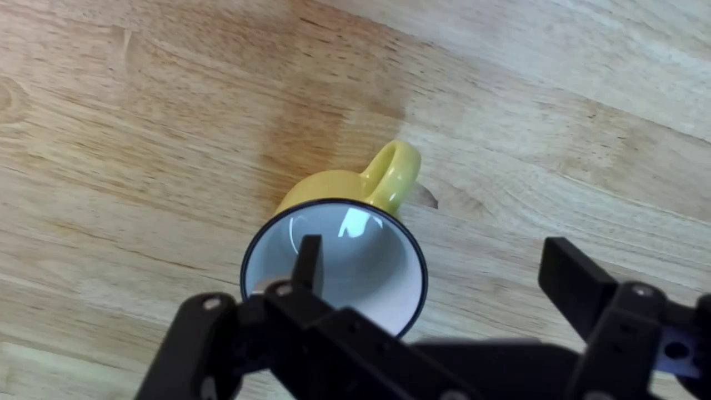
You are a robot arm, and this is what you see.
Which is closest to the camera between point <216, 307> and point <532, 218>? point <216, 307>
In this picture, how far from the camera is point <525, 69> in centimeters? 26.1 cm
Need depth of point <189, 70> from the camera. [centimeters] 25.6 cm
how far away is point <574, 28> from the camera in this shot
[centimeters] 25.5 cm
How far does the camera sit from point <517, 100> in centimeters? 26.8 cm
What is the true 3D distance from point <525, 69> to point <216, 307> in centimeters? 24.1 cm
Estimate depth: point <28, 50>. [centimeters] 25.1 cm
